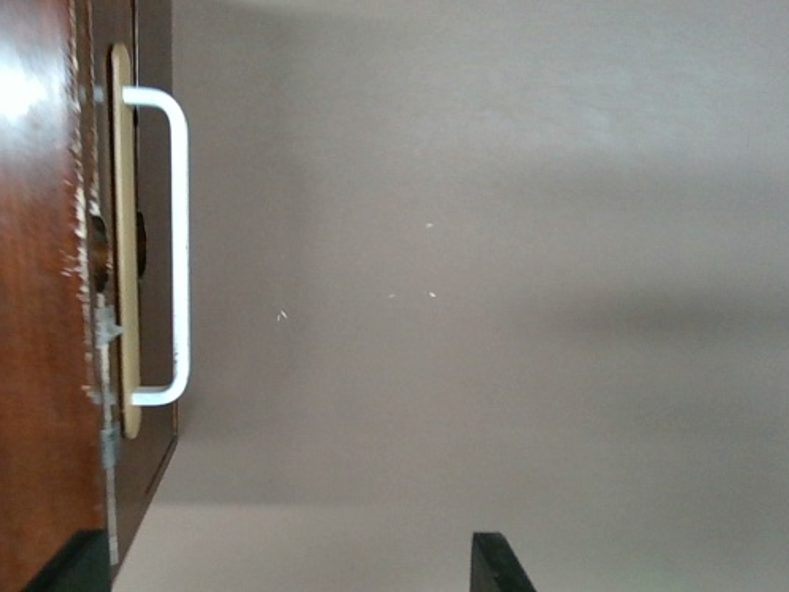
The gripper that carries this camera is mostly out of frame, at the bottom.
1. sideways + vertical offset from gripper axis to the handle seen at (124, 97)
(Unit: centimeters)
You'd move 9.2 cm to the left and 16.7 cm up.
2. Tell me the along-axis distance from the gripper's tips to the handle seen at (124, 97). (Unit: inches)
6.2 in.
